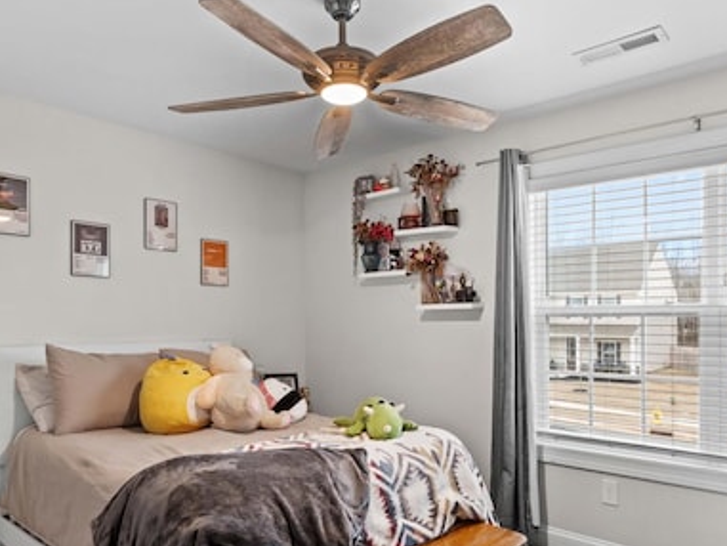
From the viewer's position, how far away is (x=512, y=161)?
10.7 feet

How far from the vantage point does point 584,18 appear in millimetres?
2319

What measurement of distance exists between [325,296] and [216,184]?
111 centimetres

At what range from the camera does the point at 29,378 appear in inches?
116

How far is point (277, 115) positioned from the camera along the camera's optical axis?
337 cm

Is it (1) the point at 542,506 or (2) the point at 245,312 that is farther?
(2) the point at 245,312

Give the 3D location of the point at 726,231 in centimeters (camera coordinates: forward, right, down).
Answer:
(269, 170, -19)

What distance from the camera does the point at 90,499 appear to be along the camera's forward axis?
215cm

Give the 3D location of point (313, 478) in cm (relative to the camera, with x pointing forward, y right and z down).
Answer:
(188, -16, 68)

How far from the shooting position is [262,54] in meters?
2.60

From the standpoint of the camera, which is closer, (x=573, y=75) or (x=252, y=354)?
(x=573, y=75)

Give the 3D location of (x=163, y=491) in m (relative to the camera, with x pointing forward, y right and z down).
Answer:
(1.78, -0.62, 0.68)

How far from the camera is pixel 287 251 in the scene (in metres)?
4.46

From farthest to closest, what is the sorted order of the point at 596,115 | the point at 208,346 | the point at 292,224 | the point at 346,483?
the point at 292,224, the point at 208,346, the point at 596,115, the point at 346,483

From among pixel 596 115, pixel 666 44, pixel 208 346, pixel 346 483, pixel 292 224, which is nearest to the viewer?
pixel 346 483

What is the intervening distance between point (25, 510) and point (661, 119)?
11.5 feet

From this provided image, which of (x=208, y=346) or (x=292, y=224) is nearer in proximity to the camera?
(x=208, y=346)

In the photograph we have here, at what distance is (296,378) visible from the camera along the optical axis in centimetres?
426

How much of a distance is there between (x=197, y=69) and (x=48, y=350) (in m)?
1.55

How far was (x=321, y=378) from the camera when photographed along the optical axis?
436cm

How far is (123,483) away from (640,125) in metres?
2.84

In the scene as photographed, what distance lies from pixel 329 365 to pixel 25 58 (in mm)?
2619

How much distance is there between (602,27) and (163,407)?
2559 millimetres
